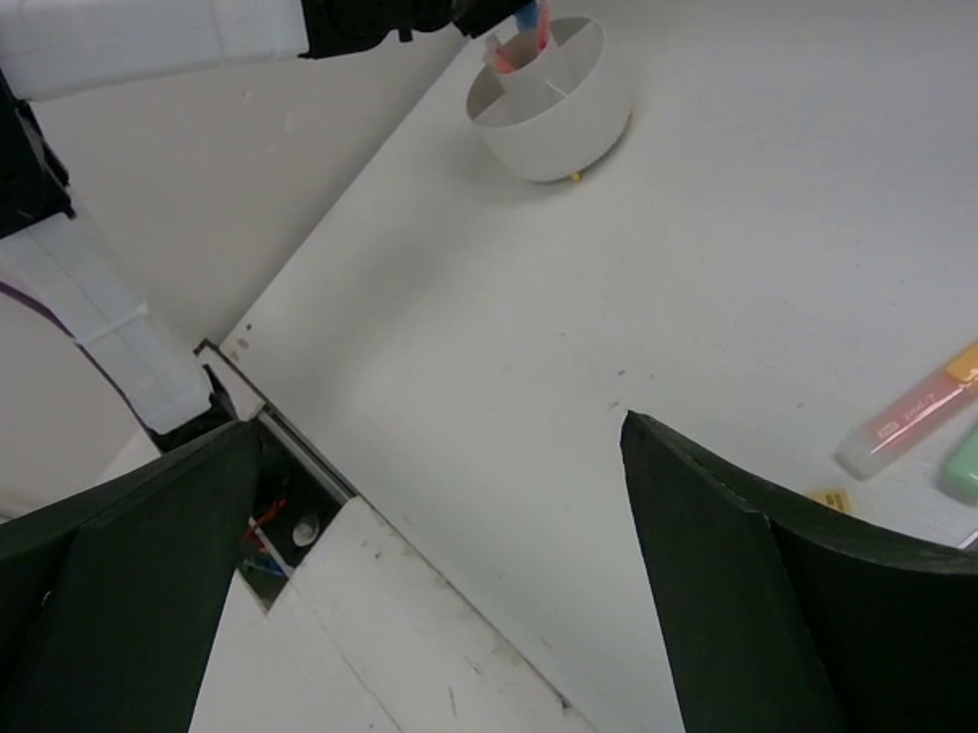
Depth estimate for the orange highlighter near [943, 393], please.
roughly 0.364 meters
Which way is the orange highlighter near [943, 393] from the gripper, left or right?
right
